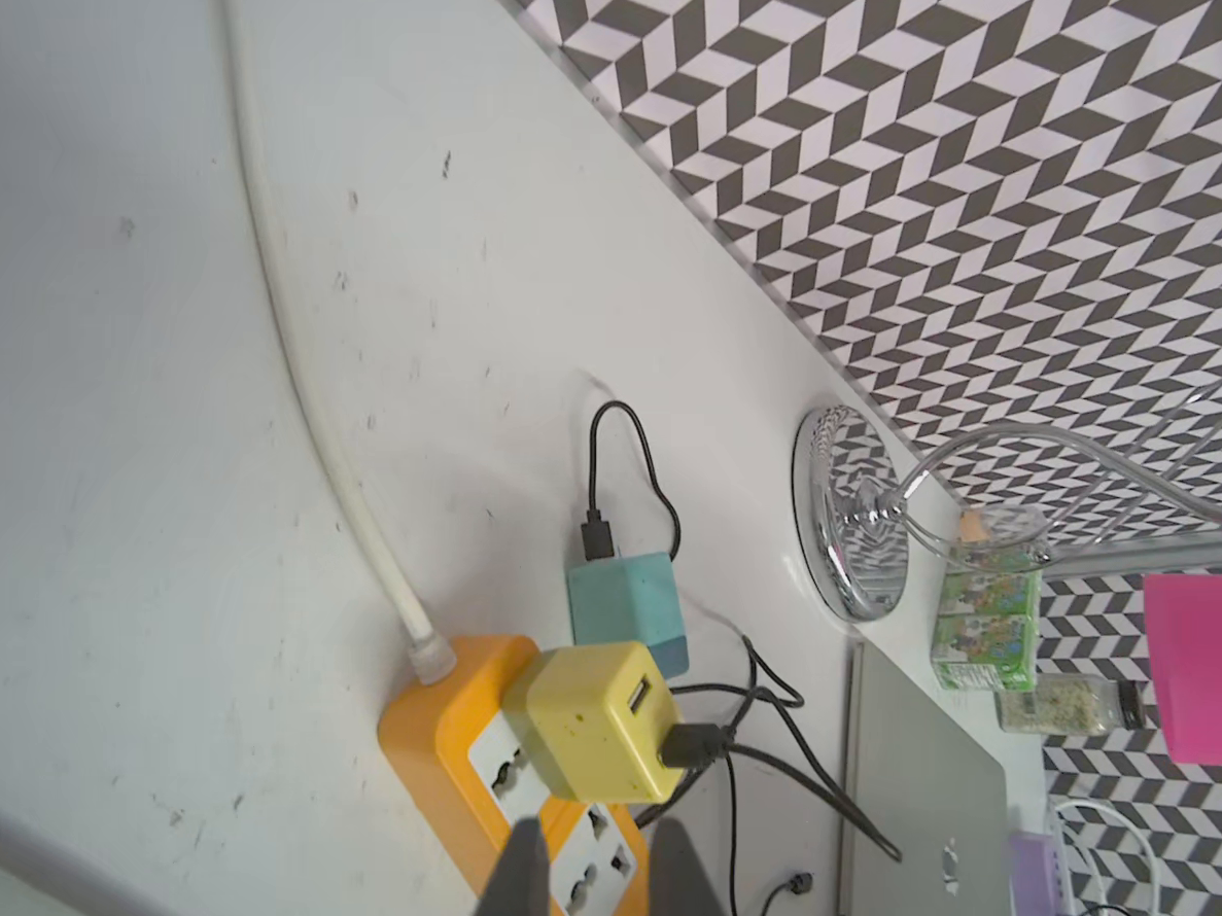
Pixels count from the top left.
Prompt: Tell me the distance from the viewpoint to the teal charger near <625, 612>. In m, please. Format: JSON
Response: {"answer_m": 0.28}

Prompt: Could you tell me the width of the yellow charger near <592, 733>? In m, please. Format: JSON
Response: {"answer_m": 0.05}

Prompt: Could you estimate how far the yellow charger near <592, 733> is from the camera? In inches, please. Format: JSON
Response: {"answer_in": 8}

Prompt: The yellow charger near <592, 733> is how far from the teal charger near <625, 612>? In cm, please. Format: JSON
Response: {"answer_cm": 8}

